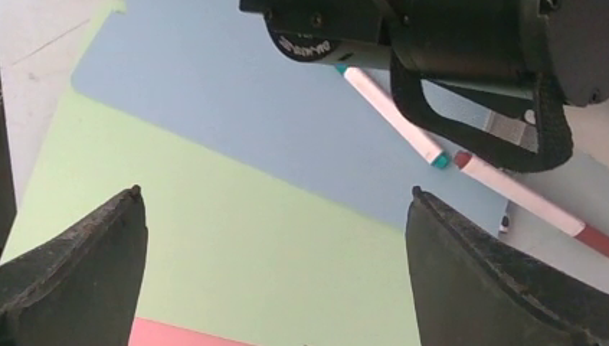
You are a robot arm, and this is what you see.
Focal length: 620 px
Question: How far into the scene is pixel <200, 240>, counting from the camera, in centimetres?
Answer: 40.4 centimetres

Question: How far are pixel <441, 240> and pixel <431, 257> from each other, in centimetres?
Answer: 0.8 centimetres

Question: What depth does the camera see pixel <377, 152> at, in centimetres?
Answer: 42.0 centimetres

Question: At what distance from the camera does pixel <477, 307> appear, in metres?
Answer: 0.098 metres

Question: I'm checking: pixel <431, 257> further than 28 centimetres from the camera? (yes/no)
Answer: no

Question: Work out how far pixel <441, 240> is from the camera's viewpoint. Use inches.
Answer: 4.7 inches

